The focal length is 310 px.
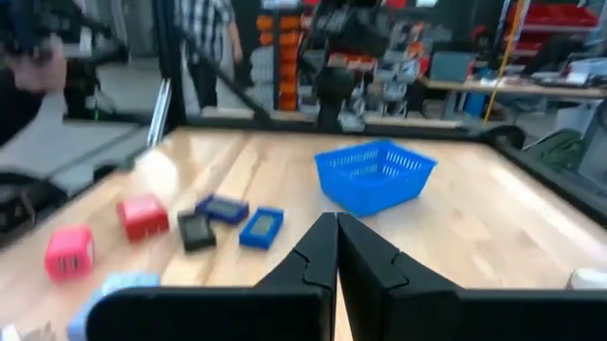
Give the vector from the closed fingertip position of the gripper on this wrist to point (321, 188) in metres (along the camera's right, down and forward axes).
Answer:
(0.013, 0.007, 0.362)

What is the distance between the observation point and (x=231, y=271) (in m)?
0.311

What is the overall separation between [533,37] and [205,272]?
4100 mm

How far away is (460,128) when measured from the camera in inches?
29.26

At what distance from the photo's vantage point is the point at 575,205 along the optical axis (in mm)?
451

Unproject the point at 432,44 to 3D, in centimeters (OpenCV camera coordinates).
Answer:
(80.1, -80.6, 192.4)

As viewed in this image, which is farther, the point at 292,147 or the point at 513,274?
the point at 292,147

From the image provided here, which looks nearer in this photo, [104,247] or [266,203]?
[104,247]

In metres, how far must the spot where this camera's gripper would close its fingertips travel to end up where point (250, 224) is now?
0.268

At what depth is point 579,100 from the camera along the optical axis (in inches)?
94.90

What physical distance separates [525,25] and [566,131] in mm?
1469

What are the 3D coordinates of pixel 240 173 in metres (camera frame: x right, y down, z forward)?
(-0.108, 0.002, 0.515)

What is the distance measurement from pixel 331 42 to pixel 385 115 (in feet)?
5.702

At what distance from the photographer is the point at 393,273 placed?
0.063m

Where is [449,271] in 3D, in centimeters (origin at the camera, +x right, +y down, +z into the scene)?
(15.2, 10.5, 32.3)

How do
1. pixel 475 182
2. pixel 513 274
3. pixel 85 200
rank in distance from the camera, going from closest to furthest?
pixel 513 274 → pixel 85 200 → pixel 475 182

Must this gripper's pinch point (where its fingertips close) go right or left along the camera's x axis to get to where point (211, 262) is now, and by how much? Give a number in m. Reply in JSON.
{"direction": "left", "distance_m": 0.108}

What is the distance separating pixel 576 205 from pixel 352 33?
0.429m

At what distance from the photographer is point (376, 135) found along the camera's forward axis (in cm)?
70.5

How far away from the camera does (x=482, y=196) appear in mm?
473

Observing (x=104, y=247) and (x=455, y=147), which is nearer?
(x=104, y=247)

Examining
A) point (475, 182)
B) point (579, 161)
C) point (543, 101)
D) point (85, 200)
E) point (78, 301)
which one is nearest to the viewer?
point (78, 301)

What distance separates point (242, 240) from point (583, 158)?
2995mm

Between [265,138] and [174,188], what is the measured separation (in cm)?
26.2

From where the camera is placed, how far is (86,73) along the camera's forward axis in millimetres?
697

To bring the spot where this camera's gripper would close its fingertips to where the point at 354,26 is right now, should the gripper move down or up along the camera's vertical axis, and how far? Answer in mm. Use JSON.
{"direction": "up", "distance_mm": 257}

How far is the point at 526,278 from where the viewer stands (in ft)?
1.037
